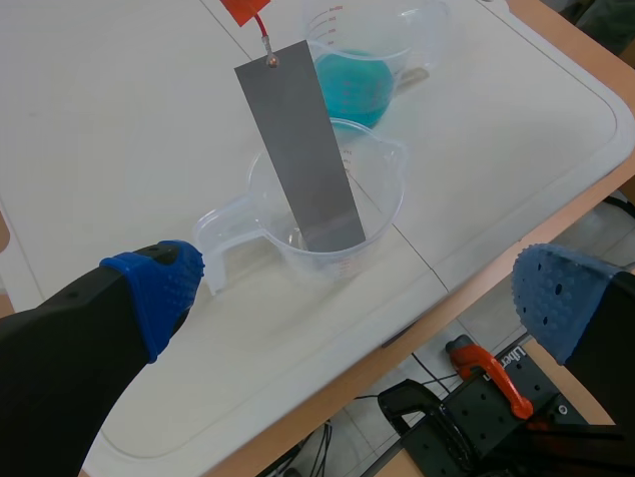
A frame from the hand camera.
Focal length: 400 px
<question>Find the distance between pixel [491, 338] and the camera. (in m)</question>
<answer>1.11m</answer>
<question>Find the depth of pixel [294, 274]. (in m)</question>
<answer>0.30m</answer>
<question>What is the distance between the camera and pixel [69, 150], in m?</question>
<answer>0.34m</answer>
